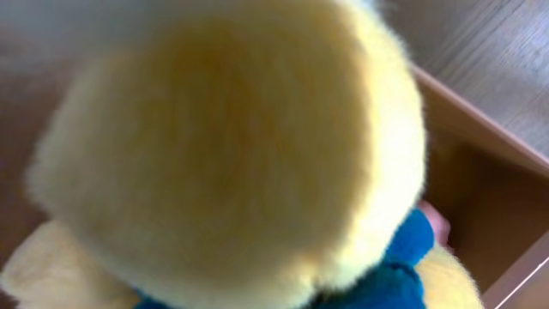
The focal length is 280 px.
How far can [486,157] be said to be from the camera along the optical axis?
269mm

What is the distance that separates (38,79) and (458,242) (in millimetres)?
458

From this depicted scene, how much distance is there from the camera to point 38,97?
29.6cm

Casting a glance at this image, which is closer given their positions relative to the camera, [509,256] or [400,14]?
[509,256]

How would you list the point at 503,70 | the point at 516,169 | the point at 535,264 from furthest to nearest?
the point at 503,70
the point at 516,169
the point at 535,264

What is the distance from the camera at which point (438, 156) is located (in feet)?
0.920

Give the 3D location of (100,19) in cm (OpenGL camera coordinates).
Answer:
(-17.5, 13.6, -27.5)

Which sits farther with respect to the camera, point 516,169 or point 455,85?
point 455,85

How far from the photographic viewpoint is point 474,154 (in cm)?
27.5

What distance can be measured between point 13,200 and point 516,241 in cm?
51.1

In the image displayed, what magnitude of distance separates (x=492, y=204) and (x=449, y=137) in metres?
0.072

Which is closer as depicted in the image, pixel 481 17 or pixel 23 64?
pixel 481 17

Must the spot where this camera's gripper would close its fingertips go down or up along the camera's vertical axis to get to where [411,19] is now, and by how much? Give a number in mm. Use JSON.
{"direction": "up", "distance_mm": 160}

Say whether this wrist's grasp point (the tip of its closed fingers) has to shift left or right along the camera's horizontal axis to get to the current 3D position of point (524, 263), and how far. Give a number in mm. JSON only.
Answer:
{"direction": "right", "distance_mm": 188}

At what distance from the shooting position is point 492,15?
0.252 meters

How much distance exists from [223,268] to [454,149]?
0.963 feet

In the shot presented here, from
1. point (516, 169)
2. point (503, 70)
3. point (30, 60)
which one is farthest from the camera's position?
point (30, 60)

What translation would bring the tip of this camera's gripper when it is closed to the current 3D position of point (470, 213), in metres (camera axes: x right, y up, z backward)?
(0.192, -0.023, -0.176)

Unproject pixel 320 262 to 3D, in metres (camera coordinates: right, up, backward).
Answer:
(0.009, -0.021, -0.054)

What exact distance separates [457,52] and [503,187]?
0.132 meters

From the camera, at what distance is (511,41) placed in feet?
0.838

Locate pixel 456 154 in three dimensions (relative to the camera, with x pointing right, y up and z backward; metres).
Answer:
(0.182, 0.001, -0.278)

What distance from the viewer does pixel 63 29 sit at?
0.917 feet

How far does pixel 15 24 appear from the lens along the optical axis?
11.08 inches

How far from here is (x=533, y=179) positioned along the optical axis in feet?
0.745

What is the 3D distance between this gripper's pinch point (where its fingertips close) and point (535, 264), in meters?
0.227

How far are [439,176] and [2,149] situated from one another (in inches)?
18.89
